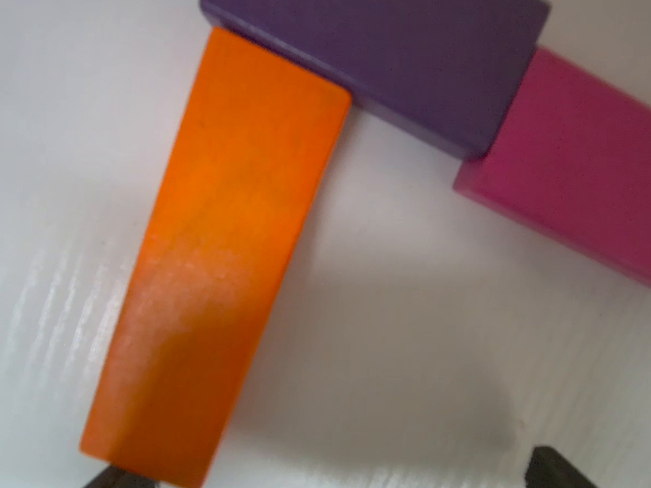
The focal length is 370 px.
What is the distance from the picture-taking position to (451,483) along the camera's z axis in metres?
0.101

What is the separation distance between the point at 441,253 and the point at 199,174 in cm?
5.9

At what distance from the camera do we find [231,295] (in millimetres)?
79

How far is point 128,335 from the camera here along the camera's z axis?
0.079 meters

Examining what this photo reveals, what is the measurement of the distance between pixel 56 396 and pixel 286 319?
0.060m

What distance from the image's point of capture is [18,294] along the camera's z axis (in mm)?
89

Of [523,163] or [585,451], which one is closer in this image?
[523,163]

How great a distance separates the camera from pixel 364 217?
91 millimetres

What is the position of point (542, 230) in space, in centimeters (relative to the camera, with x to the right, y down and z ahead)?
(4.7, -0.3, 8.1)

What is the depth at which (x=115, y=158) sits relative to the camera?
8.6 cm

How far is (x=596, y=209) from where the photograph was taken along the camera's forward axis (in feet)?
0.257

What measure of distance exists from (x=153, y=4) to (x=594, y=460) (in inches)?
6.09

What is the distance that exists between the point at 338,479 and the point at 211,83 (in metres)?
0.096

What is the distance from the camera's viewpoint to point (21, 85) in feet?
0.272

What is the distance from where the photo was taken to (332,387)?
0.096 meters

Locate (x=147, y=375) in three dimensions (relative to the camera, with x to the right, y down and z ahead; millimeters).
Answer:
(-39, 27, 81)

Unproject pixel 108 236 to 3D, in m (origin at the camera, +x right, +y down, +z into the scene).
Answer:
(-0.051, -0.001, 0.088)

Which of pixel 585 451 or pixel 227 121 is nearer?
pixel 227 121

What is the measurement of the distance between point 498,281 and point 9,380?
0.125 metres

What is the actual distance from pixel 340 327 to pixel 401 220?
2.9cm

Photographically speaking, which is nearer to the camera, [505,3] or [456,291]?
[505,3]
